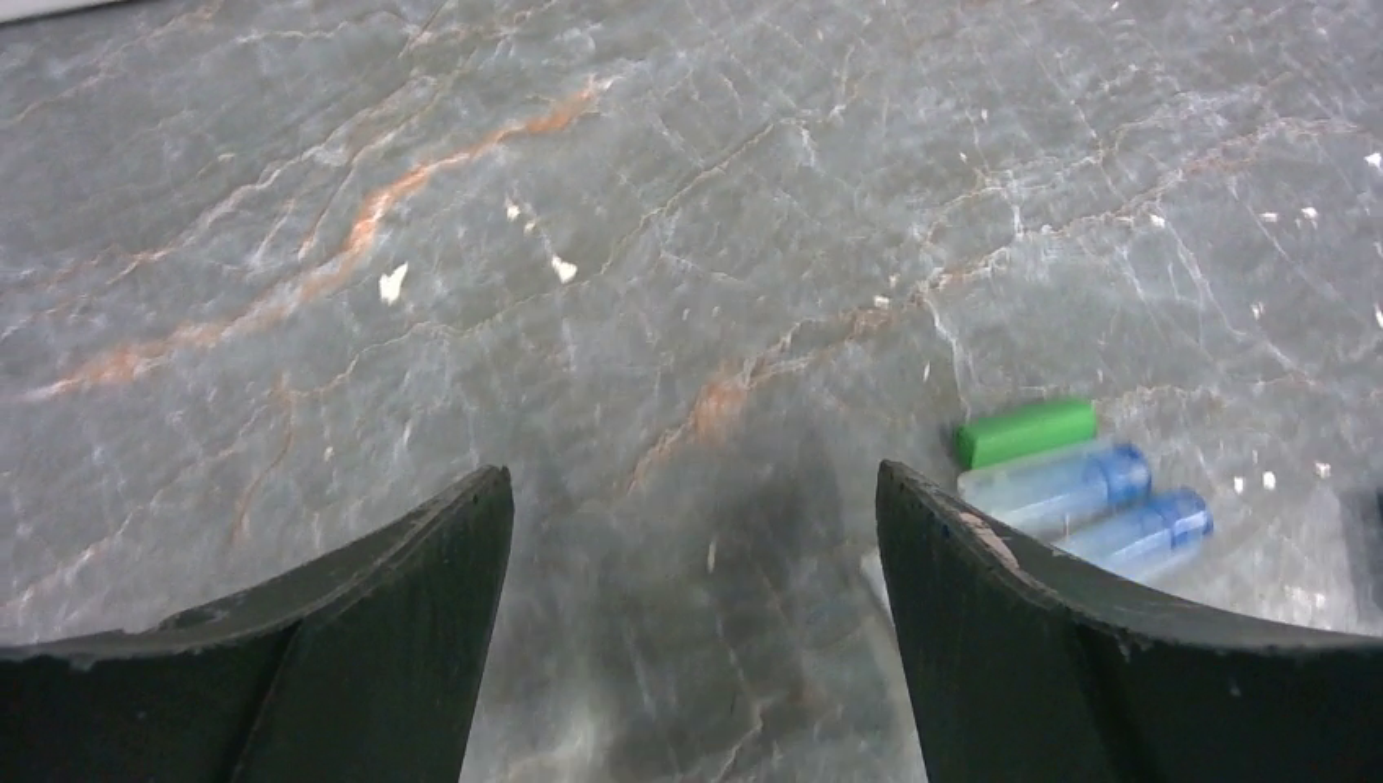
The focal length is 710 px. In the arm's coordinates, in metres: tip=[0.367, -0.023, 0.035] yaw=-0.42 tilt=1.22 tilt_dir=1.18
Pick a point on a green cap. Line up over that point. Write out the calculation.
Green cap: at (1039, 428)
Spot straight below the gripper: (700, 503)
Gap right in the image ≈ 0.081 m
Gap up in the image ≈ 0.014 m
Image right, in the arm's axes = (cos(yaw), sin(yaw)) = (cos(-0.42), sin(-0.42)) = (0.913, -0.408)
Image up, in the arm's axes = (-sin(yaw), cos(yaw)) = (0.408, 0.913)
Move = gap right × image right + gap up × image up = 0.081 × (0.913, -0.408) + 0.014 × (0.408, 0.913) = (0.080, -0.020) m
New position = tip + move = (0.367, -0.023) + (0.080, -0.020) = (0.447, -0.043) m
Distance to move = √(0.080² + (-0.020)²) = 0.082 m
Already lined up (within 0.02 m)? 0.082 ≥ 0.02, so no
